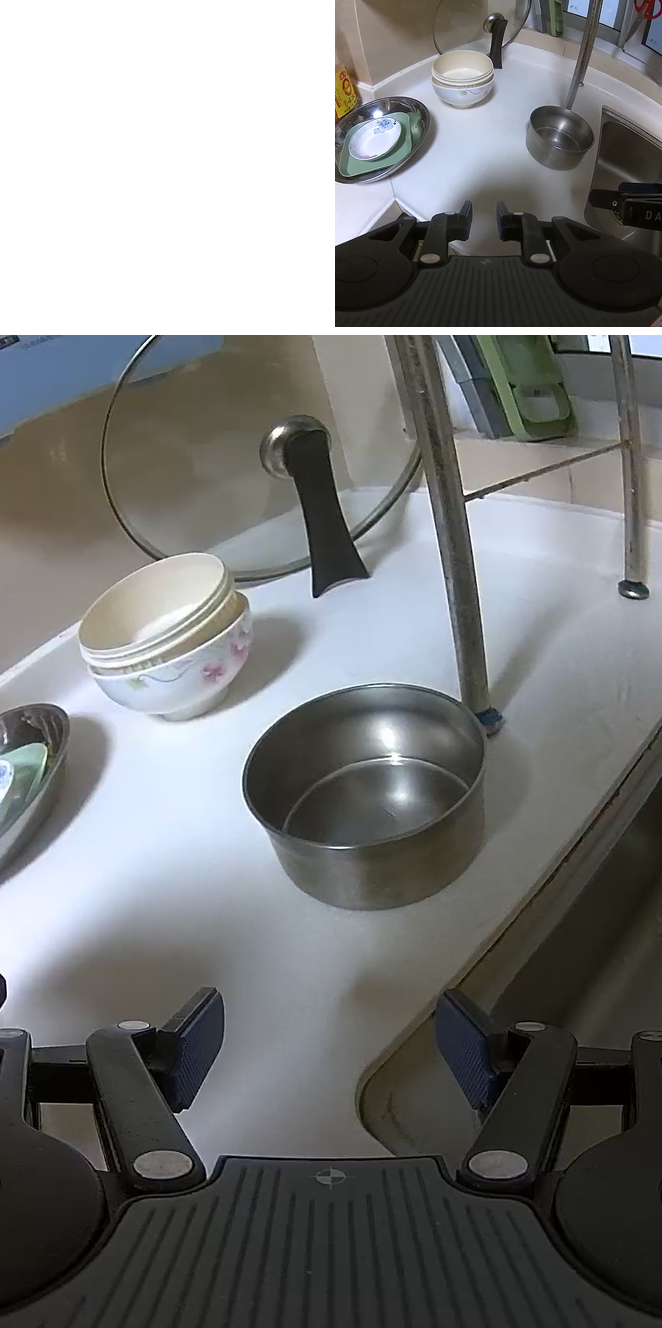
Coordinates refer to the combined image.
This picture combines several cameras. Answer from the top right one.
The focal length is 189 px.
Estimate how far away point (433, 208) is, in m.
0.235
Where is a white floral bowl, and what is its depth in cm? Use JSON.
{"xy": [463, 94], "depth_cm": 31.8}
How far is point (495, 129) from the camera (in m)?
0.340
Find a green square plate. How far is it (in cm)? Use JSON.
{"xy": [362, 166], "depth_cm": 26.4}
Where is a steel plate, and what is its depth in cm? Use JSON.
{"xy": [415, 110], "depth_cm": 32.2}
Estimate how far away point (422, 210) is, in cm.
23.2
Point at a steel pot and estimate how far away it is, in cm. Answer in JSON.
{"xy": [559, 137], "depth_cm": 33.8}
